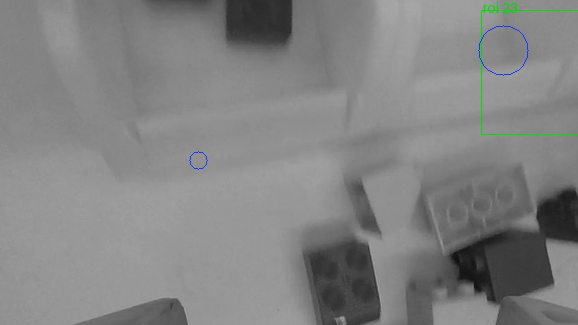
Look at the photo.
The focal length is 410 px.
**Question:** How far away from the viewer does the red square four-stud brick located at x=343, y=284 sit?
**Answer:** The red square four-stud brick located at x=343, y=284 sits about 0.206 m away.

